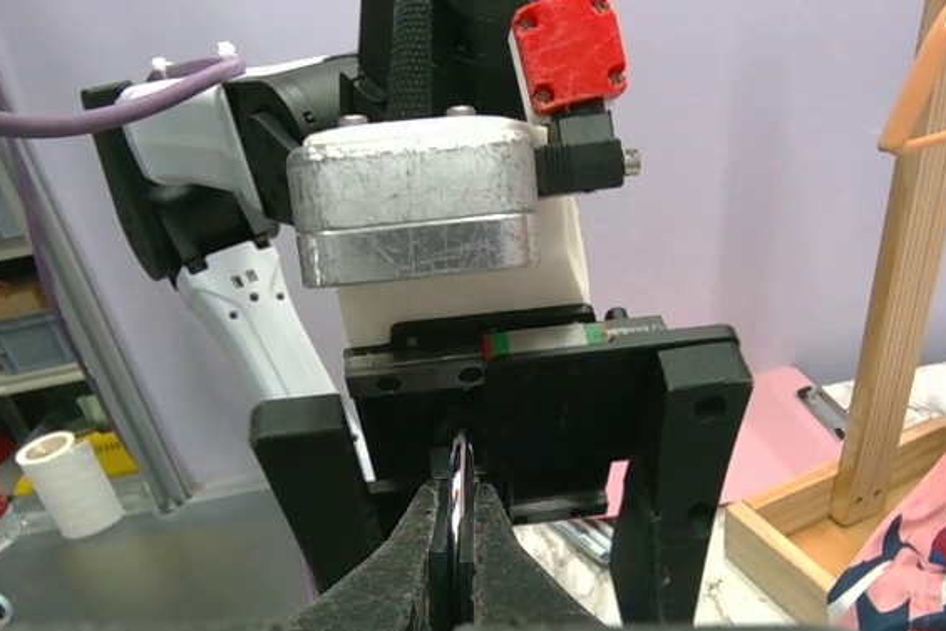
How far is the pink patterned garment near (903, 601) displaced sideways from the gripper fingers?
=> right: 251 millimetres
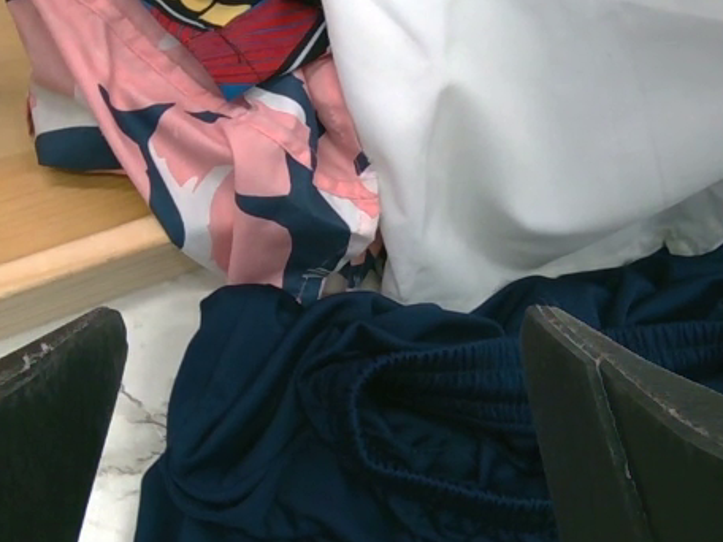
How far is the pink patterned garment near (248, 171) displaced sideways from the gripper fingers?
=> left: 41 millimetres
